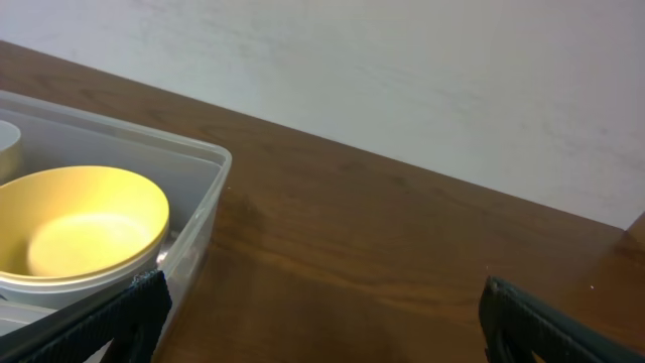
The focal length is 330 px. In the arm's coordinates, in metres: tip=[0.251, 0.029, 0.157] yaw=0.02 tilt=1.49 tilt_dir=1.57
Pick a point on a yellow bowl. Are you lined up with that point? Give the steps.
Yellow bowl: pixel (84, 213)
Spot straight below the gripper: below the picture
Gap right in the picture ≈ -0.179 m
Gap up in the picture ≈ 0.160 m
Picture right, in the arm's axes = (cos(yaw), sin(yaw)) = (cos(0.02), sin(0.02)) = (1.000, 0.020)
Picture up, in the arm's axes = (-sin(yaw), cos(yaw)) = (-0.020, 1.000)
Move = gap right × picture right + gap up × picture up = -0.179 × (1.000, 0.020) + 0.160 × (-0.020, 1.000) = (-0.182, 0.156) m
New position = tip + move = (0.251, 0.029) + (-0.182, 0.156) = (0.069, 0.185) m
Length of the move = √((-0.182)² + 0.156²) = 0.240 m
Lined up (within 0.02 m)? 0.240 ≥ 0.02, so no
